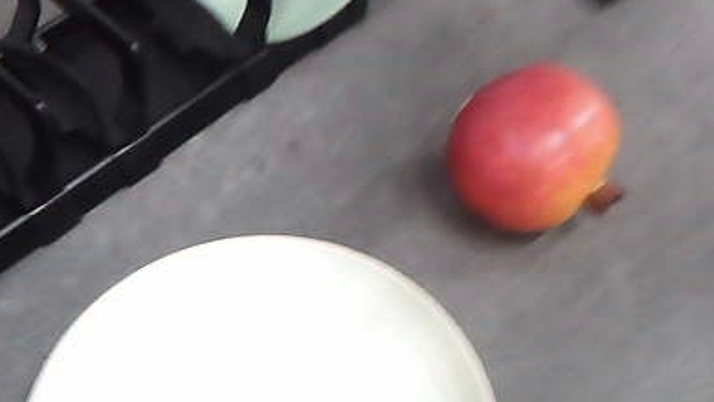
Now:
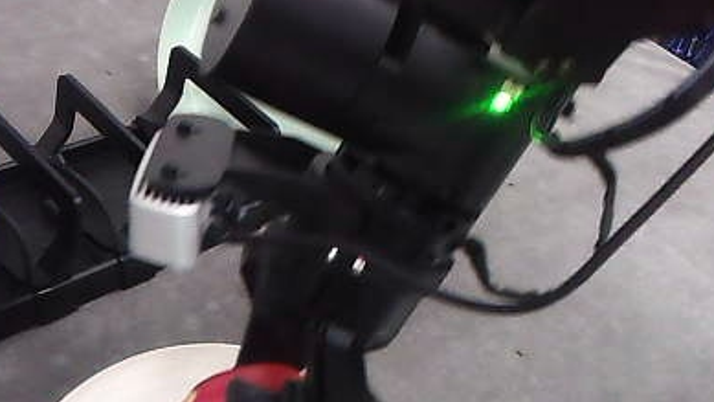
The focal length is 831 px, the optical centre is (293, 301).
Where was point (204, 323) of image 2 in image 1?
[222, 211]
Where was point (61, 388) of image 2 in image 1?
[72, 314]
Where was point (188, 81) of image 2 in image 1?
out of view
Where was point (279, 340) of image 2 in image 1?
moved
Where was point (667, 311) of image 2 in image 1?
out of view
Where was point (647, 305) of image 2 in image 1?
out of view
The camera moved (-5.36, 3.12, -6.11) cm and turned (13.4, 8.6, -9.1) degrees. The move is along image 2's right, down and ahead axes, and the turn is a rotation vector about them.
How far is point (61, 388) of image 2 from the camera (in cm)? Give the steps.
In image 1: (72, 314)
Lens distortion: small
With the camera's turn undone = (72, 314) rotated by (-13.4, -8.6, 9.1) degrees = (-92, 469)
Disparity in x = -92 - 61 = -153 px
Pixels from centre = -92 - 293 = -385 px
Depth = (focal length * move right - pixels from centre * move ahead) / disparity = (831 * (-5.36) - (-385) * (-6.11)) / (-153) = (-4454.16 - 2352.35) / (-153) = -6806.51 / (-153) = 44.5 cm
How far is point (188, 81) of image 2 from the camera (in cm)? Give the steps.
In image 1: out of view, so can't triangulate
Depth by eye: about 57.9 cm
